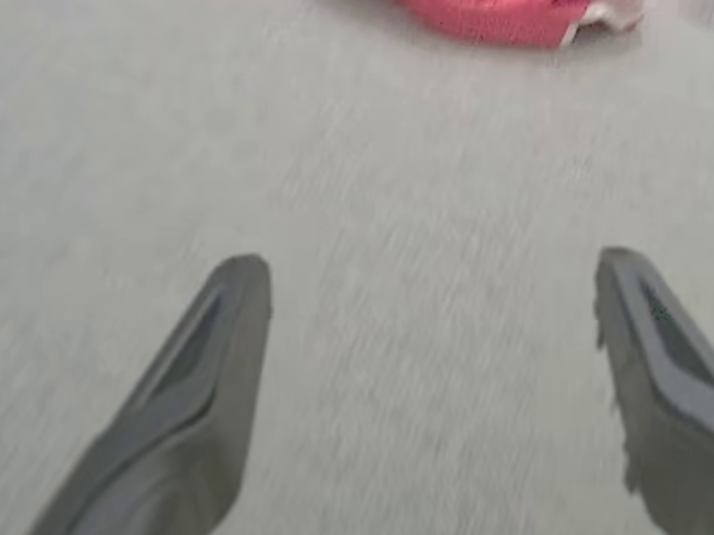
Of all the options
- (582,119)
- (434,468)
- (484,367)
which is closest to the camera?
(434,468)

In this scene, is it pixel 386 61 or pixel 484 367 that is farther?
pixel 386 61

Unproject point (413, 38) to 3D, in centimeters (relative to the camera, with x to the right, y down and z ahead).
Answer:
(2.5, -10.1, 36.4)

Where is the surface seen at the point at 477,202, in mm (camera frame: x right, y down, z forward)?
(41, -23, 284)

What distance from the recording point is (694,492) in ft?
0.252

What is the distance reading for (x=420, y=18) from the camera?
0.373m

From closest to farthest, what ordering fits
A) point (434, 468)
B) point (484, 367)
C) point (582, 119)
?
1. point (434, 468)
2. point (484, 367)
3. point (582, 119)

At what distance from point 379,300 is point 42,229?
0.325ft

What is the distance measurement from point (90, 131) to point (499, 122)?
5.93 inches

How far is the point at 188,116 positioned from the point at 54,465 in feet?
0.447

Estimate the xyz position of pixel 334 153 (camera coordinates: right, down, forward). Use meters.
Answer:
(-0.008, -0.040, 0.292)

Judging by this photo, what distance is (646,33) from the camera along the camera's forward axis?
1.406 ft

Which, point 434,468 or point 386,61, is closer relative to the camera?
point 434,468

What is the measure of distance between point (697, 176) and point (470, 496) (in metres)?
0.181

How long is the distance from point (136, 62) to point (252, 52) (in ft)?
0.146

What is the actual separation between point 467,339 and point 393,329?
2.2 cm

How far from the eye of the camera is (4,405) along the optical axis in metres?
0.211

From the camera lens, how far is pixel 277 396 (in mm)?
222

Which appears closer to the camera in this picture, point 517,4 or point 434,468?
point 434,468

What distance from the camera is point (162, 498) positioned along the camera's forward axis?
0.077m

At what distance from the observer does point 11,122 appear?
281mm

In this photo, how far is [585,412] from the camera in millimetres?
232

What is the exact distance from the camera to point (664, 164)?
0.324 meters
